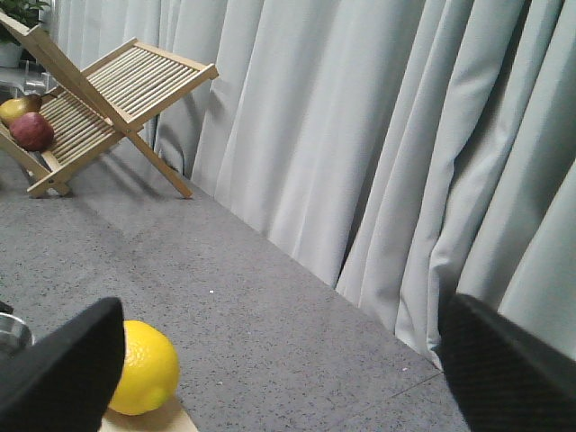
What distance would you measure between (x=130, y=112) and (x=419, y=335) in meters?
0.647

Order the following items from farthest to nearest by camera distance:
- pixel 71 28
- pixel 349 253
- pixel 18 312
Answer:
pixel 71 28 → pixel 349 253 → pixel 18 312

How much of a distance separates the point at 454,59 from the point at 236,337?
0.419 metres

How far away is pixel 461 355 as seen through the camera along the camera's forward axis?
0.110 metres

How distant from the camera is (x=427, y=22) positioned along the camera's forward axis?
0.546m

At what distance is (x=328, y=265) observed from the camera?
0.706 metres

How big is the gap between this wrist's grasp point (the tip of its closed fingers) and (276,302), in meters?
0.510

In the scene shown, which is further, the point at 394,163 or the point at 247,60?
the point at 247,60

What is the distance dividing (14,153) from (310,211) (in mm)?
497

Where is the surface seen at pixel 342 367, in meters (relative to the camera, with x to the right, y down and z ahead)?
(0.060, 0.188, 0.518)

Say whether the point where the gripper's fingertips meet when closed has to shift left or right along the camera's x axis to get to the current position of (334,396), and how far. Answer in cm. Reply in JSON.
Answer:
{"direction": "right", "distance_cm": 4.5}

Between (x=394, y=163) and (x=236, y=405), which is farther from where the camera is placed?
(x=394, y=163)

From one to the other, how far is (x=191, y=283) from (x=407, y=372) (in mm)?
303

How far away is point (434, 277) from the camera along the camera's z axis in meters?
0.536

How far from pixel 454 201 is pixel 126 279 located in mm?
426

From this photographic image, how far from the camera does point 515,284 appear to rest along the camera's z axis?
0.478m

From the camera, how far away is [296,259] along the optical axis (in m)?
0.765

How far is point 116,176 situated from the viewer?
941 mm

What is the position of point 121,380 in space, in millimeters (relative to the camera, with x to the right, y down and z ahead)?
(-123, 127, 324)

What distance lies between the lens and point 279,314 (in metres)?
0.591

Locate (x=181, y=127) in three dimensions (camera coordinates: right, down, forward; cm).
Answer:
(-26.1, -18.8, 105.1)

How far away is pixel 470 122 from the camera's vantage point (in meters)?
0.513

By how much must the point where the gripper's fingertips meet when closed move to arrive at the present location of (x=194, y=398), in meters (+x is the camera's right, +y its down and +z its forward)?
(-0.092, 0.149, 0.302)

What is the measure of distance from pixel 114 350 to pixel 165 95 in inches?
30.70

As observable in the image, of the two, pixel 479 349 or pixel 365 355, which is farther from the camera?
pixel 365 355

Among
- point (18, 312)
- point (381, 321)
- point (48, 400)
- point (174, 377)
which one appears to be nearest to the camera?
point (48, 400)

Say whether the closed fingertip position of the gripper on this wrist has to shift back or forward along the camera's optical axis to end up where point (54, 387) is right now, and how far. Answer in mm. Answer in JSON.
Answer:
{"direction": "back", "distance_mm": 34}
